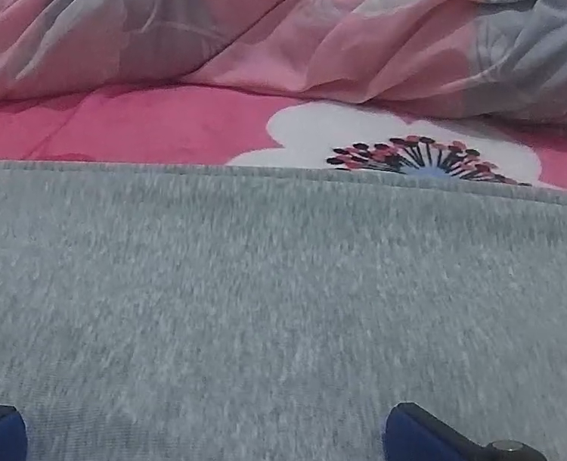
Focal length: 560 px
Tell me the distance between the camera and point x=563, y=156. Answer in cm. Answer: 39 centimetres.
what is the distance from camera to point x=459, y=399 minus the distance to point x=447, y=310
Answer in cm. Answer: Approximately -4 centimetres.
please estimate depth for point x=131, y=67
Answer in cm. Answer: Its depth is about 44 centimetres.
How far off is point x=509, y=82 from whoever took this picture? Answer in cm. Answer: Point x=509, y=82 sits about 39 centimetres away.
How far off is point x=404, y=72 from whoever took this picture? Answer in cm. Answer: Roughly 40 centimetres.
